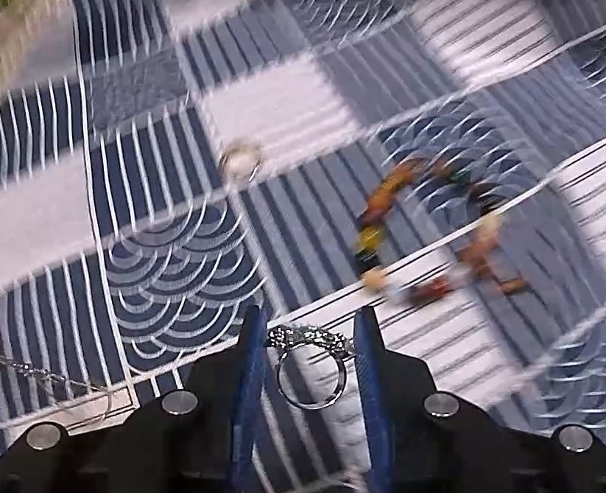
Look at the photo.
### How far from the camera would you say point column 121, row 149 is?
~25.3 cm

### Does point column 270, row 424 appear deeper in the image than point column 180, row 393?
yes

### Estimate how far from the lens point column 68, row 236 is.
~22.8 cm

### Between point column 68, row 236 and point column 162, row 265, what's the distance?
~6.3 cm

### Measure point column 180, row 393 to point column 270, row 424, straight line.
~10.5 cm

### the depth at point column 162, row 265?
~21.6 cm

